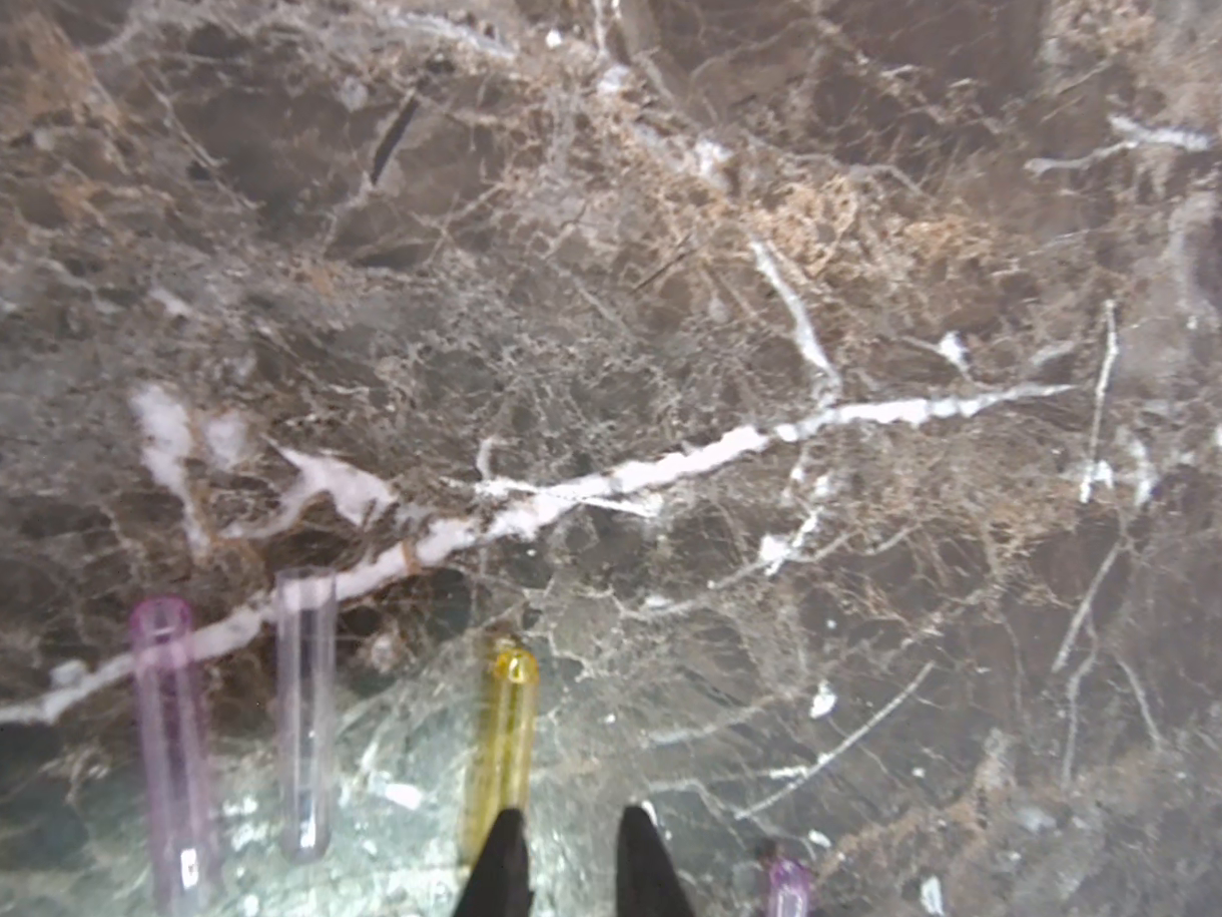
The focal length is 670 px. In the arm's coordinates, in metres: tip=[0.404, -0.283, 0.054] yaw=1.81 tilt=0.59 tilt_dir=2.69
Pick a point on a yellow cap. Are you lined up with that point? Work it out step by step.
Yellow cap: at (503, 745)
Going straight down, the gripper lands at: (488, 726)
Gap right in the image ≈ 0.003 m
Gap up in the image ≈ -0.005 m
Image right, in the arm's axes = (cos(yaw), sin(yaw)) = (cos(1.81), sin(1.81)) = (-0.237, 0.972)
Image up, in the arm's axes = (-sin(yaw), cos(yaw)) = (-0.972, -0.237)
Move = gap right × image right + gap up × image up = 0.003 × (-0.237, 0.972) + (-0.005) × (-0.972, -0.237) = (0.004, 0.004) m
Target = tip + move = (0.404, -0.283) + (0.004, 0.004) = (0.408, -0.279) m
Distance to move = √(0.004² + 0.004²) = 0.006 m
Lined up (within 0.02 m)? 0.006 < 0.02, so yes
